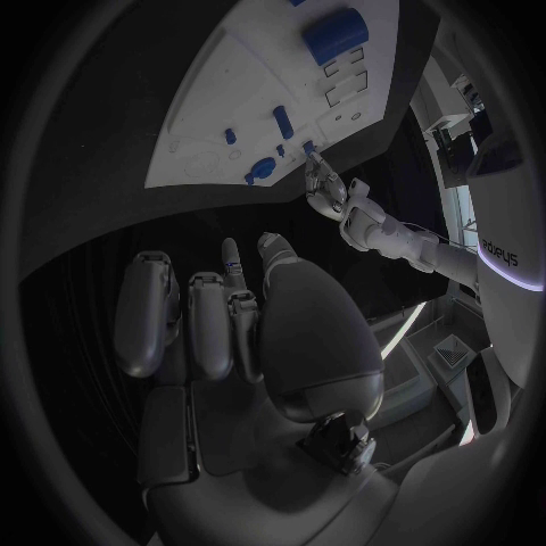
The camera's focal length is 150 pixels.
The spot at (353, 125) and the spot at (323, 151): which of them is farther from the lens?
The spot at (323, 151) lies farther out.
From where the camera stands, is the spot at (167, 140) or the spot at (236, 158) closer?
The spot at (167, 140) is closer.
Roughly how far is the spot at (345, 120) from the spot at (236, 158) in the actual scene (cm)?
It's about 23.8 centimeters.
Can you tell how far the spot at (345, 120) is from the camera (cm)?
Roughly 23.6 centimeters.
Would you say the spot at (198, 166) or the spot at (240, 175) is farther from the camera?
The spot at (240, 175) is farther.
